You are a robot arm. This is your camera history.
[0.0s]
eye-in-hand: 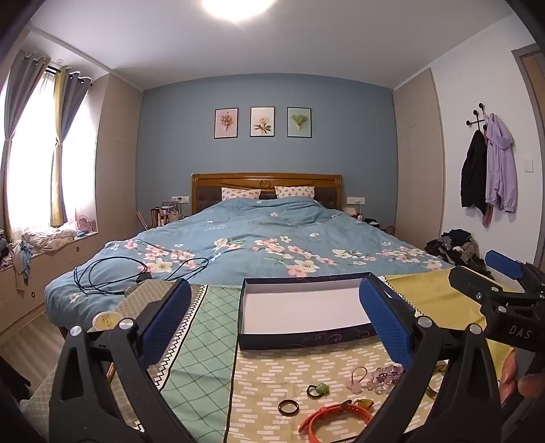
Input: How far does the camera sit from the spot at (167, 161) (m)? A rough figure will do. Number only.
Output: 2.43
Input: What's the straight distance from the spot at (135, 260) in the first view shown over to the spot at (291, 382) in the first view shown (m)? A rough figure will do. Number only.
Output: 0.82
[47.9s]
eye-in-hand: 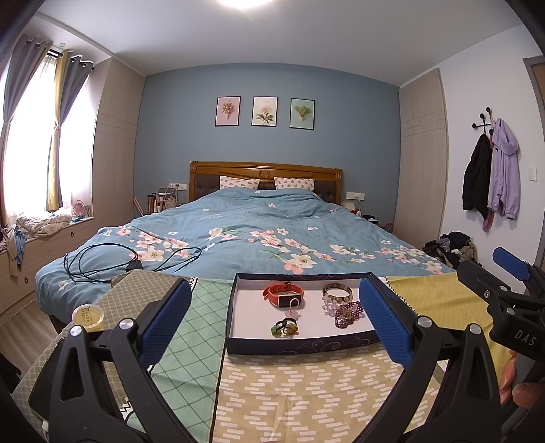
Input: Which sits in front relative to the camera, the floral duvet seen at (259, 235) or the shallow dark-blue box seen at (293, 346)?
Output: shallow dark-blue box
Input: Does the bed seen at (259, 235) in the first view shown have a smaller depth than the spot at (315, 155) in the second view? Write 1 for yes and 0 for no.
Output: 1
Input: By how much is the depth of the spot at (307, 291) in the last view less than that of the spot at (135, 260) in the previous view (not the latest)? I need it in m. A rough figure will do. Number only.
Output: 0.34
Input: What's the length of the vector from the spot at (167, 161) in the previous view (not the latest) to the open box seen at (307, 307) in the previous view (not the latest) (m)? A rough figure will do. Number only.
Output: 2.69
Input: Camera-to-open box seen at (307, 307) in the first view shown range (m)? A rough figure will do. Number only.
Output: 0.37
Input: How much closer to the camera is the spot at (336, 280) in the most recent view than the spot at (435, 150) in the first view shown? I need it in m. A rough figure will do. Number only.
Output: 1.22
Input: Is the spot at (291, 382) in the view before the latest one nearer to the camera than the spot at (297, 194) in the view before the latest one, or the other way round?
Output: spot at (291, 382) in the view before the latest one
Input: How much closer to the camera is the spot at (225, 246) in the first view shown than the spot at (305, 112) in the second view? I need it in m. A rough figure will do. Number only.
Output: 1.38
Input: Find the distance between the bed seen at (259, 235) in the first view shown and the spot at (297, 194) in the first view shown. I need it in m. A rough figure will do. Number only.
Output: 1.28
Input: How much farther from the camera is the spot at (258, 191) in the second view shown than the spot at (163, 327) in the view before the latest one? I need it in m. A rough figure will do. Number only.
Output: 2.06
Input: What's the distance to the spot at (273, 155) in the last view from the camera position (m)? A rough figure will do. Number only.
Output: 2.39
